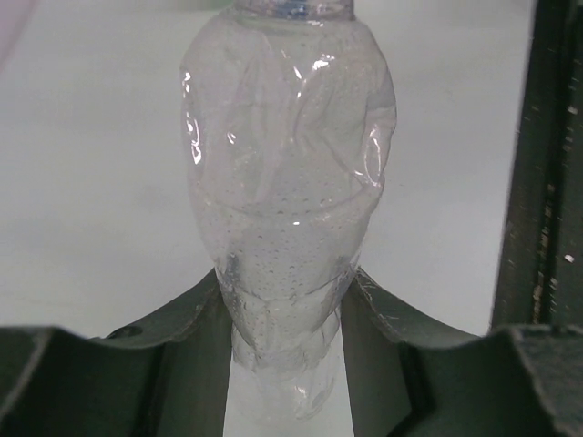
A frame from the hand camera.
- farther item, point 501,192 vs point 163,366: point 501,192
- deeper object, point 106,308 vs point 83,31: point 83,31
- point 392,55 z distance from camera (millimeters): 335
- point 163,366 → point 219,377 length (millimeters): 53
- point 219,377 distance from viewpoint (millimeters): 108
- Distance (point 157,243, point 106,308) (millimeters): 80
